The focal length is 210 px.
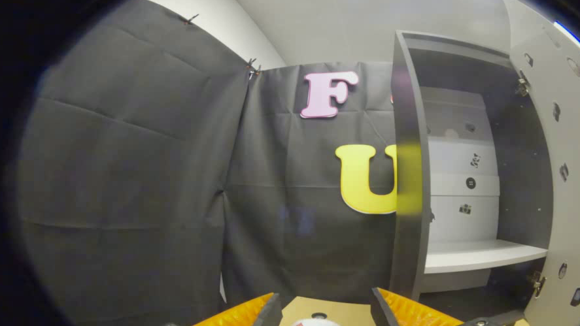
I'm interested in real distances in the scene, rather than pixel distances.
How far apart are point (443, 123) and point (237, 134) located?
97.3 centimetres

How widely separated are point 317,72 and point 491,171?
1.070 m

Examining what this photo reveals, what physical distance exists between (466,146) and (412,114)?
0.381 meters

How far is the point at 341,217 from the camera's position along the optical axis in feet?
2.649

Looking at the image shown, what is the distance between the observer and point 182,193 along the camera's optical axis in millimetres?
791

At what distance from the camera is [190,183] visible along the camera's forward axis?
2.736 feet

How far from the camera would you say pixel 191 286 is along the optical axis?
67.7 cm

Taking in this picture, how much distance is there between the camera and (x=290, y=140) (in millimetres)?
1013

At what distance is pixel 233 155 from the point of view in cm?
107.3

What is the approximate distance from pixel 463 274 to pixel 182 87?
1405 millimetres

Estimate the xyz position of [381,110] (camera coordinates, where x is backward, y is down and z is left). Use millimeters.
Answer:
(-927, -308, -434)

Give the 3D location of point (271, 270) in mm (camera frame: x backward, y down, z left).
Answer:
(-843, 551, 103)

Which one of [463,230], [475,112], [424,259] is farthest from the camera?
[475,112]

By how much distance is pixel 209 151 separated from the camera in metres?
0.959

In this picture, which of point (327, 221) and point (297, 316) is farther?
point (327, 221)

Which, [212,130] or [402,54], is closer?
[402,54]

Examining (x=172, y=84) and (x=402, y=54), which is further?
(x=172, y=84)

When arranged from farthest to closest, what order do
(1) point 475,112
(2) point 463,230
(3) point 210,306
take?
1. (3) point 210,306
2. (1) point 475,112
3. (2) point 463,230

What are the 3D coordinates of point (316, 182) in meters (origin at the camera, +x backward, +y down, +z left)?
(-0.893, 0.096, -0.115)

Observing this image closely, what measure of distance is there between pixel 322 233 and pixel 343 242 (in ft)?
0.323

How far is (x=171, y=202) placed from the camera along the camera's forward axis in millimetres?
735

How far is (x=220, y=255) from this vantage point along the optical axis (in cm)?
86.5

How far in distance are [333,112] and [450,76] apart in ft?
1.938
